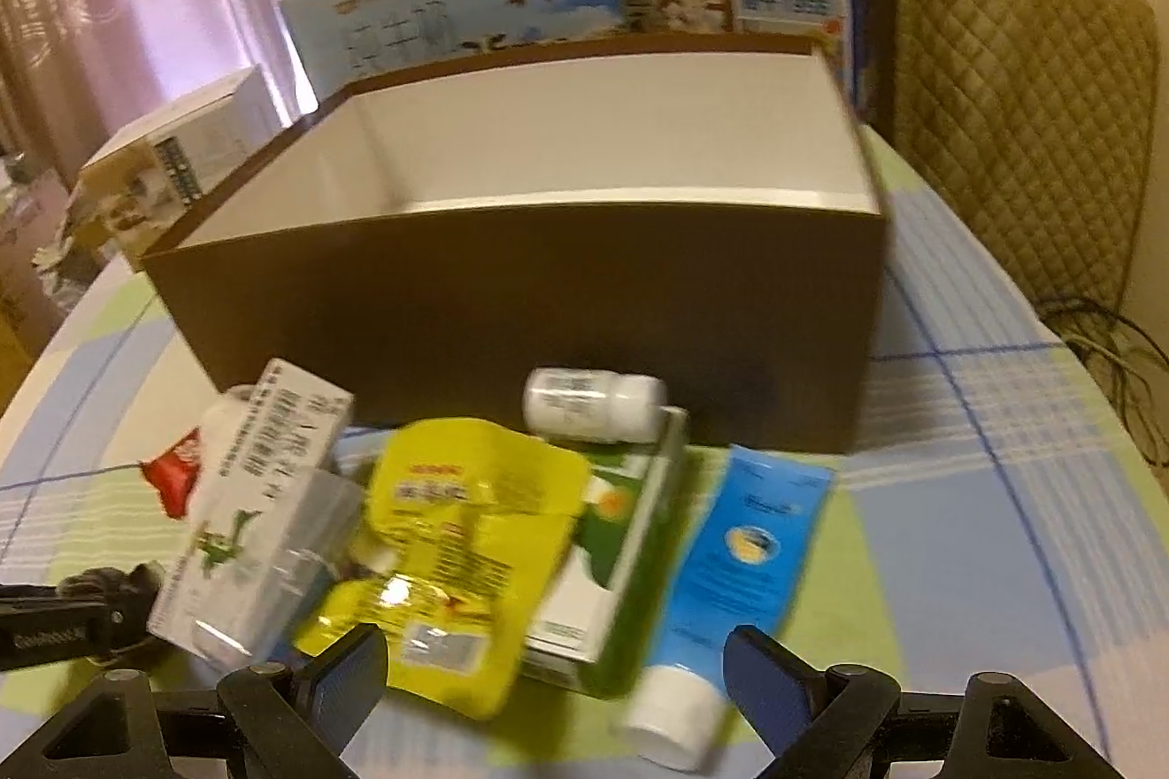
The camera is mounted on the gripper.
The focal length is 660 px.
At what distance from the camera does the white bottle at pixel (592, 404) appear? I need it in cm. 23.7cm or so.
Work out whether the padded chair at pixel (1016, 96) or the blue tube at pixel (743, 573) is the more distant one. The padded chair is the farther one.
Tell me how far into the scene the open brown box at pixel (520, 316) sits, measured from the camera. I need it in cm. I'd estimate 25.1cm.
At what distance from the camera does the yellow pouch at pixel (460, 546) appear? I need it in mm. The camera is 218mm from the yellow pouch at pixel (460, 546).
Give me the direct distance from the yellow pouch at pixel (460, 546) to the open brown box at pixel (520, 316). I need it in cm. ~9.3cm
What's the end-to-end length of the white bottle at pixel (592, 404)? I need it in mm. Around 52mm, longest side.
